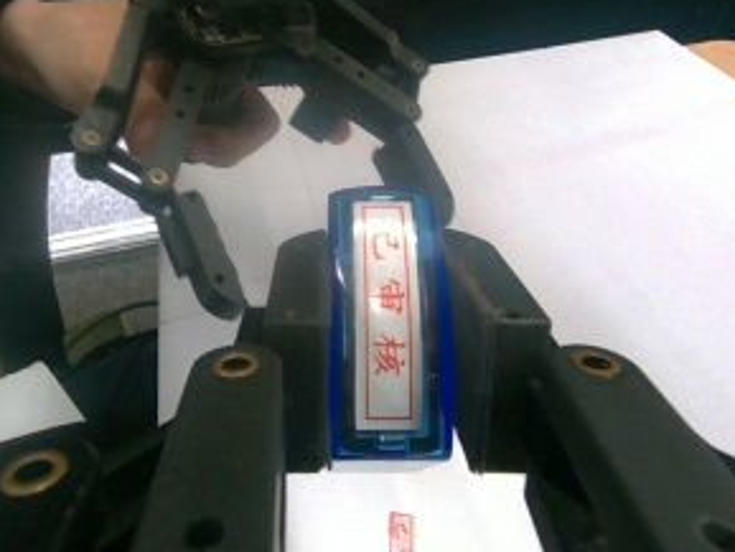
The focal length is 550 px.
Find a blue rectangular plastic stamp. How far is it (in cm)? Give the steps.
Pixel: (390, 347)
Edge pixels: (389, 189), (392, 456)
Size in pixels = √((392 - 389)² + (456 - 189)²) = 267 px
Physical size ≈ 4.6 cm
Distance from the camera = focal length · physical size / size in pixels = 550 · 4.6 / 267 = 9.5 cm
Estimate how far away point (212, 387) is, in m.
0.066
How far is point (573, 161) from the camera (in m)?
0.410
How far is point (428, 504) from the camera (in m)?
0.242
